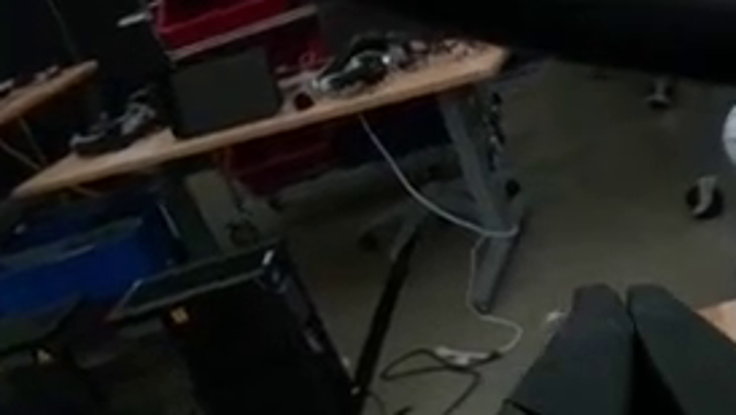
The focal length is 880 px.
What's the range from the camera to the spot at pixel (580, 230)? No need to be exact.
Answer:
Looks like 121 inches.
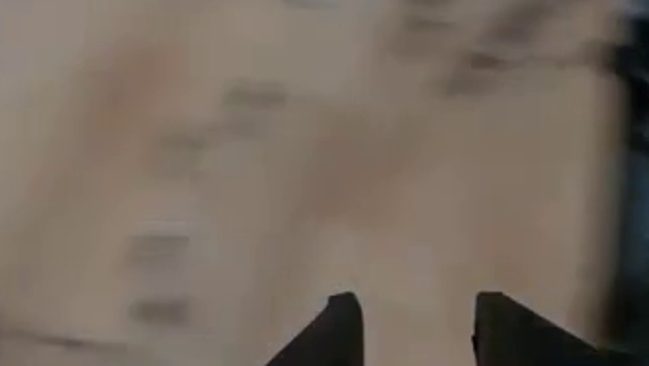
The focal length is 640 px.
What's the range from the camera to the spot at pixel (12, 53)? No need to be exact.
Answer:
Looks like 13 inches.
